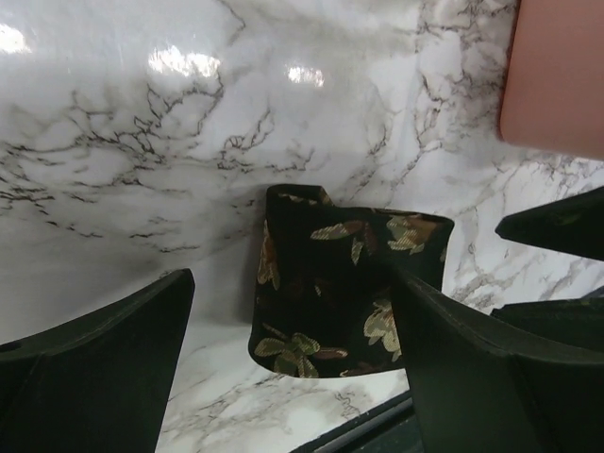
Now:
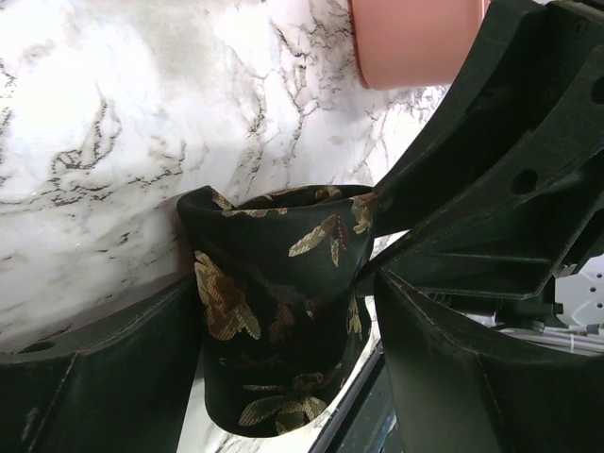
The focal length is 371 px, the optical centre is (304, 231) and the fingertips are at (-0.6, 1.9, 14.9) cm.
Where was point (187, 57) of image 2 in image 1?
[337, 87]
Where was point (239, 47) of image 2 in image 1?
[382, 86]
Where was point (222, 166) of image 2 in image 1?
[336, 174]
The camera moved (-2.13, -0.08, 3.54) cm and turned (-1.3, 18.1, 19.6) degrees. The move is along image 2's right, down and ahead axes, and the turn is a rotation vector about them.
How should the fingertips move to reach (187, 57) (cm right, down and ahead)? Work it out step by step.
Same point in image 1: (337, 87)
Lens distortion: small
Without the rotation = (337, 87) rotated by (1.3, -18.1, -19.6) degrees = (165, 89)
Disparity in y = 89 - 57 = 32 px
Pixels from centre = 89 - 231 = -142 px
Depth = (focal length * move down - pixels from centre * move ahead) / disparity = (371 * (-0.08) - (-142) * 3.54) / 32 = (-29.68 - (-502.68)) / 32 = 473 / 32 = 14.8 cm
Right of the camera = (x - centre x) * depth / focal length = (187 - 304) * 14.8 / 371 = -4.7 cm
Down from the camera = (y - centre y) * depth / focal length = (57 - 231) * 14.8 / 371 = -6.9 cm
Offset = (right, down, depth) - fingertips = (-4.7, -6.9, 14.8) - (-0.6, 1.9, 14.9) = (-4.1, -8.8, -0.1) cm
If I closed now, would that point be between the fingertips? no
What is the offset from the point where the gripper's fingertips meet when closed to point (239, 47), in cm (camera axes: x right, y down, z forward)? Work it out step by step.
Same point in image 1: (382, 86)
Lens distortion: small
Without the rotation = (382, 86) rotated by (1.3, -18.1, -19.6) degrees = (211, 78)
Disparity in y = 78 - 47 = 31 px
Pixels from centre = 78 - 231 = -153 px
Depth = (focal length * move down - pixels from centre * move ahead) / disparity = (371 * (-0.08) - (-153) * 3.54) / 31 = (-29.68 - (-541.62)) / 31 = 511.94 / 31 = 16.5 cm
Right of the camera = (x - centre x) * depth / focal length = (239 - 304) * 16.5 / 371 = -2.9 cm
Down from the camera = (y - centre y) * depth / focal length = (47 - 231) * 16.5 / 371 = -8.2 cm
Offset = (right, down, depth) - fingertips = (-2.9, -8.2, 16.5) - (-0.6, 1.9, 14.9) = (-2.3, -10.1, 1.6) cm
If I closed now, would that point be between the fingertips? no
